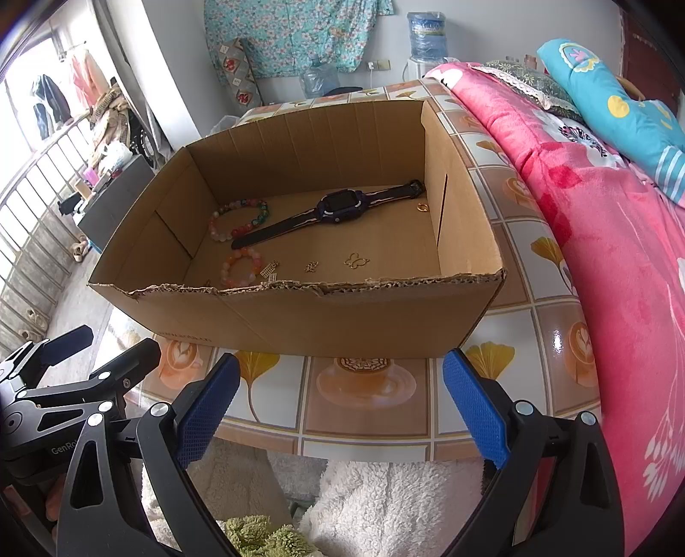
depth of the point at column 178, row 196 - 26.6 centimetres
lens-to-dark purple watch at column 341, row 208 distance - 27.5 centimetres
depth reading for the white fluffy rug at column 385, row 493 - 16.4 centimetres
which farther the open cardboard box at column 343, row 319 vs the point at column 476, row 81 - the point at column 476, row 81
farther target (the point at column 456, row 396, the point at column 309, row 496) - the point at column 309, row 496
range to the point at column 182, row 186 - 27.1 centimetres
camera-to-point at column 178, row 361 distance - 22.5 centimetres
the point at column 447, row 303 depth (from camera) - 11.4 centimetres
